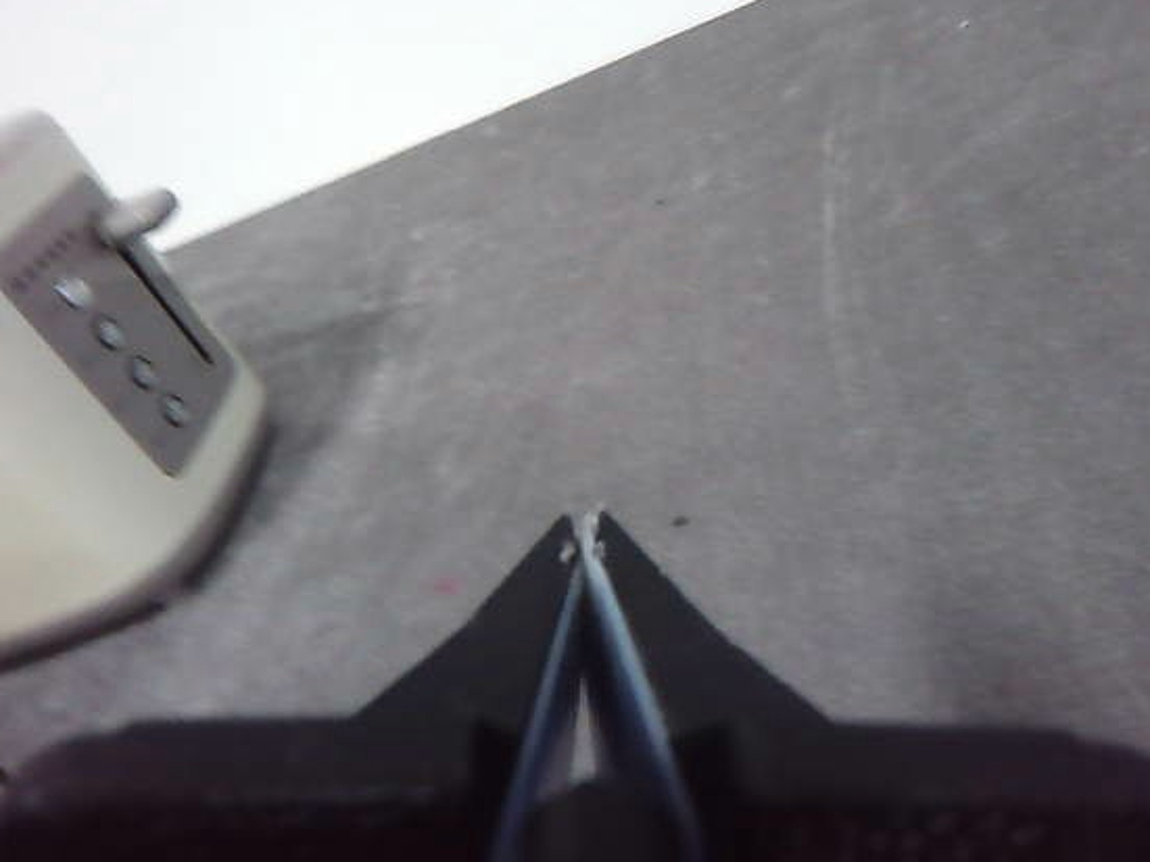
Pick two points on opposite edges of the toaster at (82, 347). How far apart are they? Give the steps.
Actual size: about 19.4 cm
Opposite edges: (80, 152), (85, 626)
Size in pixels = sqrt((85 - 80)^2 + (626 - 152)^2) = 474 px
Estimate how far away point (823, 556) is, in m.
0.275
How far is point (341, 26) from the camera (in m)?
0.729
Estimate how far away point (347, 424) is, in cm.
45.6
